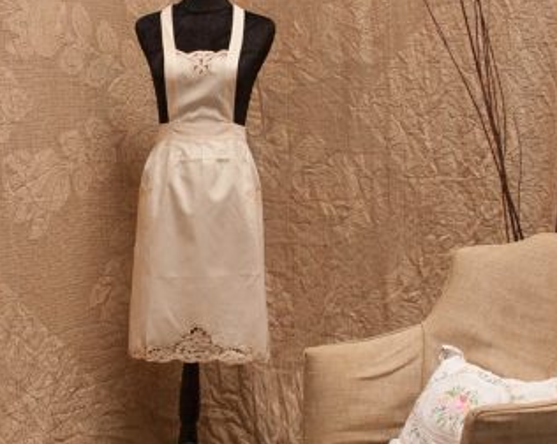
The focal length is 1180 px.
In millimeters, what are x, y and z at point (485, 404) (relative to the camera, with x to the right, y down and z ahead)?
(416, 367, 2414)

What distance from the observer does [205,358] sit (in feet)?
9.67

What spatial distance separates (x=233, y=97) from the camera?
2.97 meters

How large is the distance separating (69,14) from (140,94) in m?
0.31

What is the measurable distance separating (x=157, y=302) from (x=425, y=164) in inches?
31.0

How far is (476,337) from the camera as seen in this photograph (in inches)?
105

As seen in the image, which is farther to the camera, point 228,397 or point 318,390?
point 228,397

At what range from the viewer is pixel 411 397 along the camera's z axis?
8.81 feet

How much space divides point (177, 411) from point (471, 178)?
44.6 inches

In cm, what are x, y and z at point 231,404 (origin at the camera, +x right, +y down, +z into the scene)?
(-14, 53, 345)

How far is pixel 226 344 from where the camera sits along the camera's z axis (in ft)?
9.65

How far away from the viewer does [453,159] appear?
3.06 m

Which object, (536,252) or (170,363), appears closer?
(536,252)

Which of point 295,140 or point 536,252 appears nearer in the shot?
point 536,252

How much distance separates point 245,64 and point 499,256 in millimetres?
789

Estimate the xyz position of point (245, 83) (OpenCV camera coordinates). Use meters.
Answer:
(-0.08, -0.35, 2.98)

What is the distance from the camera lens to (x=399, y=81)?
3.14 m

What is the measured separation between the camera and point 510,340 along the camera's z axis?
2611 millimetres

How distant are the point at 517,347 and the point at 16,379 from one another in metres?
1.30

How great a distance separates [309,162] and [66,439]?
40.2 inches

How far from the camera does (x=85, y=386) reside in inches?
128
